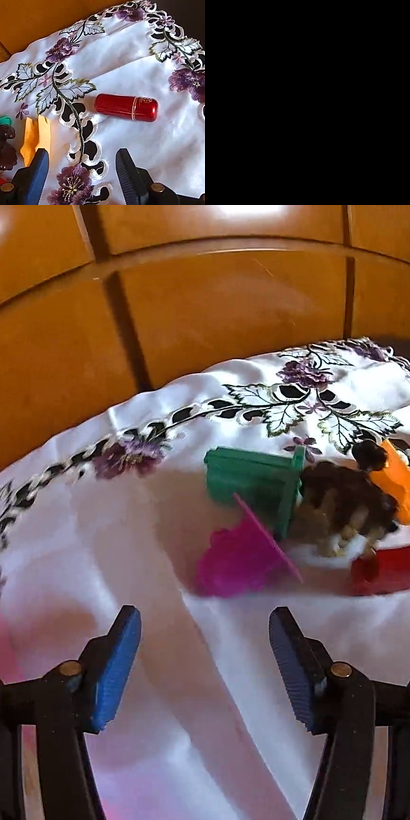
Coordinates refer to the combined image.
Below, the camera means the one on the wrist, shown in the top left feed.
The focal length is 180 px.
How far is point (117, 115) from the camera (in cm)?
20.0
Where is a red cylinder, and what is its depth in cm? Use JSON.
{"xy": [127, 107], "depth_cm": 18.7}
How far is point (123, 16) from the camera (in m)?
0.302
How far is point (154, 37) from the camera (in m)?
0.250
